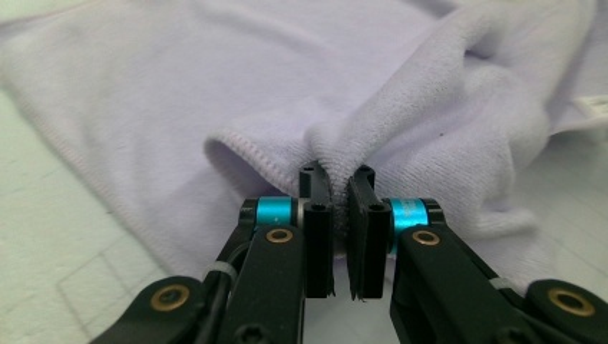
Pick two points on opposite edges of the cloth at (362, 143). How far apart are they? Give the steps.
Actual span ≈ 25.6 cm
Endpoints: (52, 143), (544, 143)
Span in pixels = 544 - 52 = 492 px
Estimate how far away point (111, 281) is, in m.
0.139
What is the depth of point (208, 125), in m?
0.193
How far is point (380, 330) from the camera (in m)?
0.142
